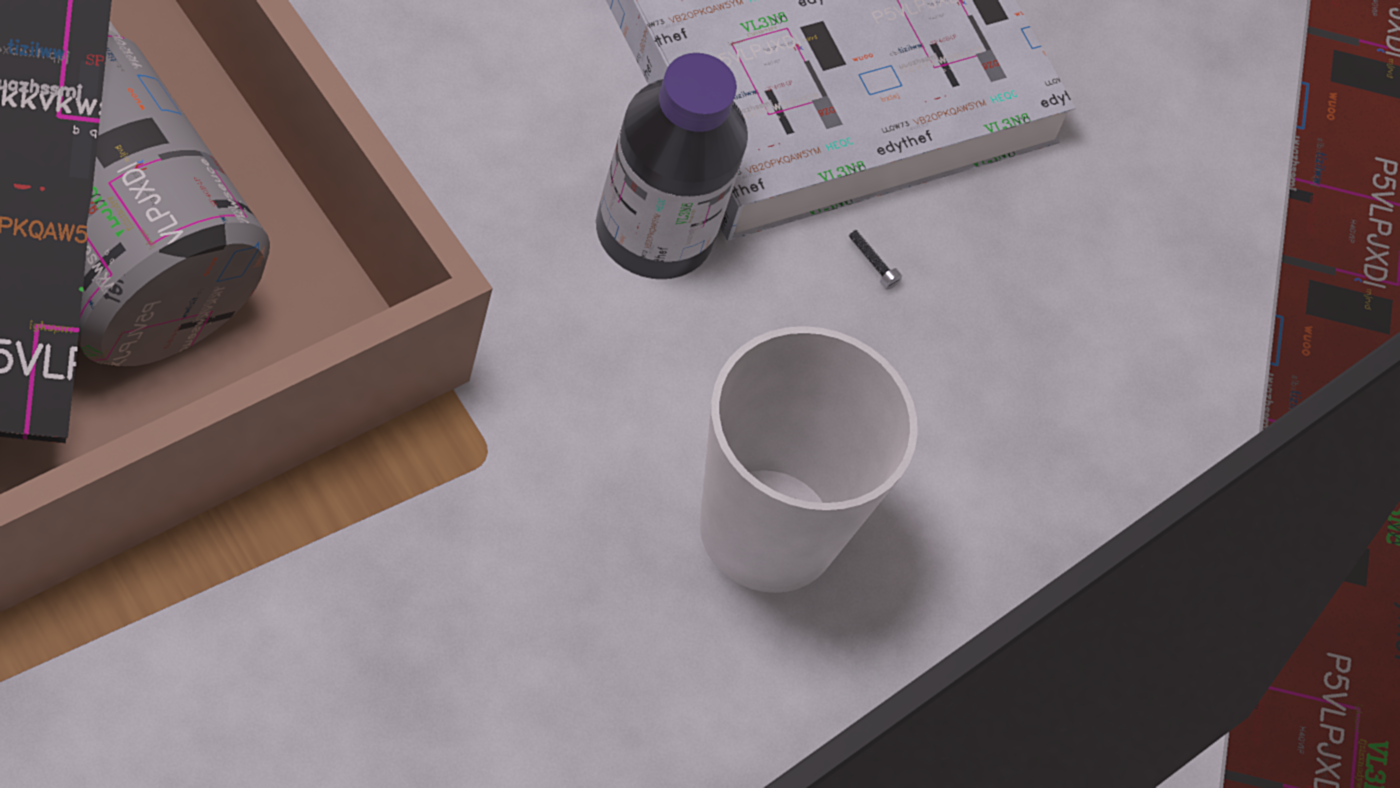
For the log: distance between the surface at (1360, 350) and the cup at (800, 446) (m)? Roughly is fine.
Approx. 1.1m.
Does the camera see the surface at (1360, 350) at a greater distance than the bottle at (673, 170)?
Yes.
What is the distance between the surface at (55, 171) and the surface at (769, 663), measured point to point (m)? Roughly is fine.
Approx. 0.3m.
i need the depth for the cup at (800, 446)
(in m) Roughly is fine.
Approx. 1.6m.
